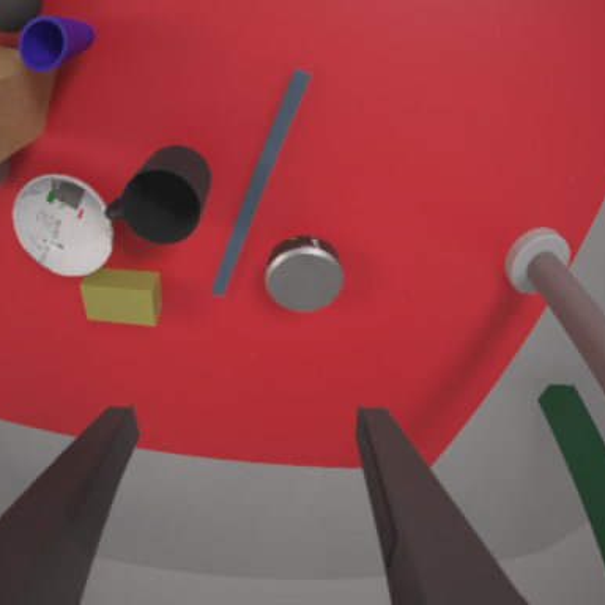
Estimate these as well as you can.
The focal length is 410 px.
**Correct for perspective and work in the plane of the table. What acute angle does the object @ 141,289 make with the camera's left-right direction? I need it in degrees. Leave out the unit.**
8

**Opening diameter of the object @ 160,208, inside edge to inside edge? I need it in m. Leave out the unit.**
0.072

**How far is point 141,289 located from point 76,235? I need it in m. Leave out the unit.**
0.100

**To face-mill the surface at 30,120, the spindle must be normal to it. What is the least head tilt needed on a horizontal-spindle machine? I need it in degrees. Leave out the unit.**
0

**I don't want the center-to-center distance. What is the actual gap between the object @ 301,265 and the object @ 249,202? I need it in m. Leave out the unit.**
0.032

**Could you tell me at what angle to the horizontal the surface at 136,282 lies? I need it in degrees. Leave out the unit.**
88

